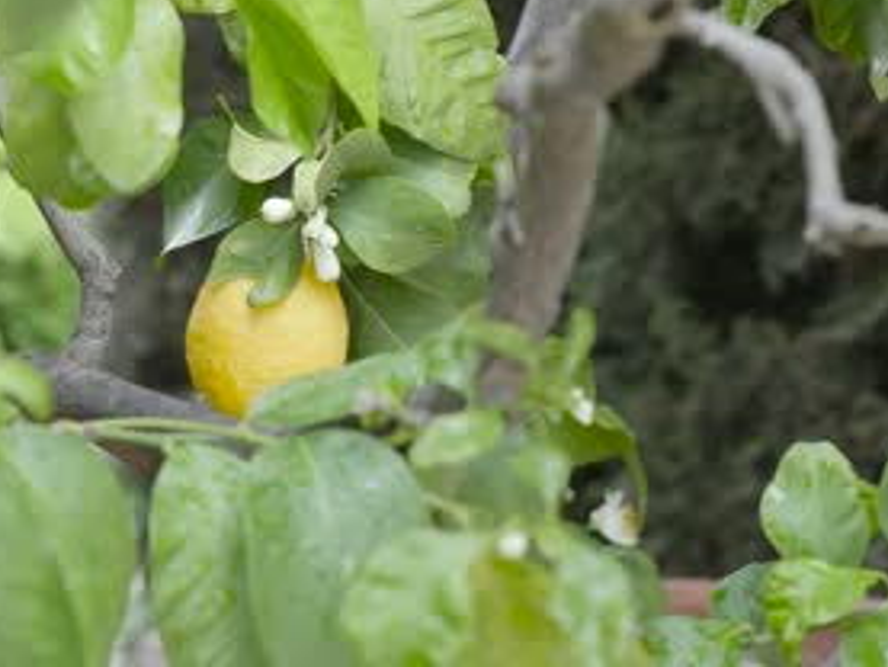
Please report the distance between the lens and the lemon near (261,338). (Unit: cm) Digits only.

127

